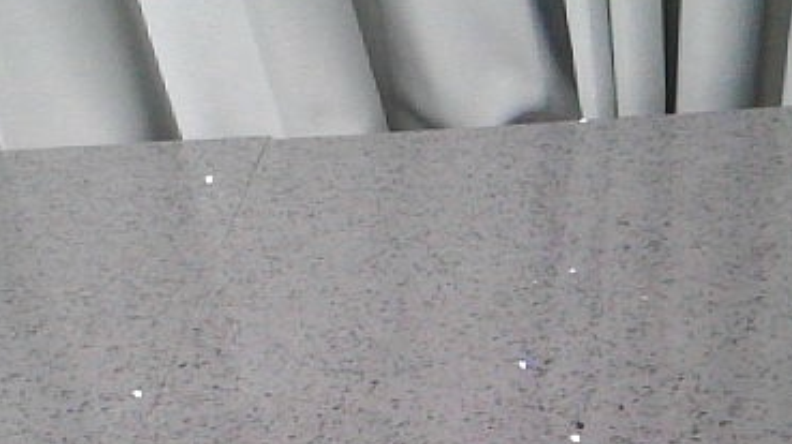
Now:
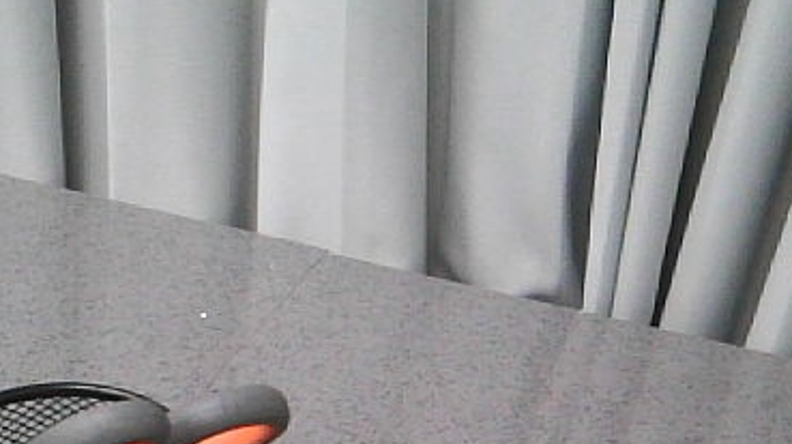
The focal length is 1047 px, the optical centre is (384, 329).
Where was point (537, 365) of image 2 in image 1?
[551, 209]
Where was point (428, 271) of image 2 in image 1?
[391, 125]
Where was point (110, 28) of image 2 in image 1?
out of view
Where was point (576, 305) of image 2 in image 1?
[573, 114]
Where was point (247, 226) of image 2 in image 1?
[169, 134]
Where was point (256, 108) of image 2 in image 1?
out of view
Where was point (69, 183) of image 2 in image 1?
out of view
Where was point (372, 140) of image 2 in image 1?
out of view
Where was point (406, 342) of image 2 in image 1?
[390, 227]
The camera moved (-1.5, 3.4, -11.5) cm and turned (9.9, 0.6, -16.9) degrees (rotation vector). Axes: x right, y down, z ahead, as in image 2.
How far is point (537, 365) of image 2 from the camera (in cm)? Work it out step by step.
Same point in image 1: (551, 209)
Lens distortion: small
Without the rotation = (551, 209) rotated by (-9.9, -0.6, 16.9) degrees = (541, 440)
Disparity in y = 440 − 365 = 75 px
Pixels from centre = 440 − 329 = 111 px
Depth = (focal length × move down − pixels from centre × move ahead) / disparity = (1047 × 3.4 − 111 × (-11.5)) / 75 = (3559.8 − (-1276.5)) / 75 = 4836.3 / 75 = 64.5 cm
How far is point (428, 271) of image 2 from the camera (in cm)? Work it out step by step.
Same point in image 1: (391, 125)
Lens distortion: small
Without the rotation = (391, 125) rotated by (-9.9, -0.6, 16.9) degrees = (412, 315)
Disparity in y = 315 − 271 = 44 px
Pixels from centre = 315 − 329 = -14 px
Depth = (focal length × move down − pixels from centre × move ahead) / disparity = (1047 × 3.4 − (-14) × (-11.5)) / 44 = (3559.8 − 161) / 44 = 3398.8 / 44 = 77.2 cm
